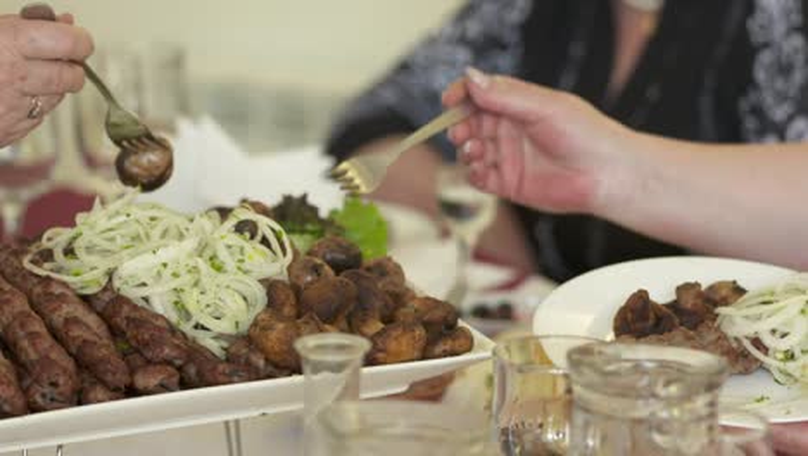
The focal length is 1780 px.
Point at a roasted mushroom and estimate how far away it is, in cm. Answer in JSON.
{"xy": [397, 344], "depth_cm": 145.7}
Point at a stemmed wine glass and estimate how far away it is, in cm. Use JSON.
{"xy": [463, 220], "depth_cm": 211.2}
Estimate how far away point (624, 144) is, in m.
1.897
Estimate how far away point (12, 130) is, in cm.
167.3
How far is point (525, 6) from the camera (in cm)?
265.5
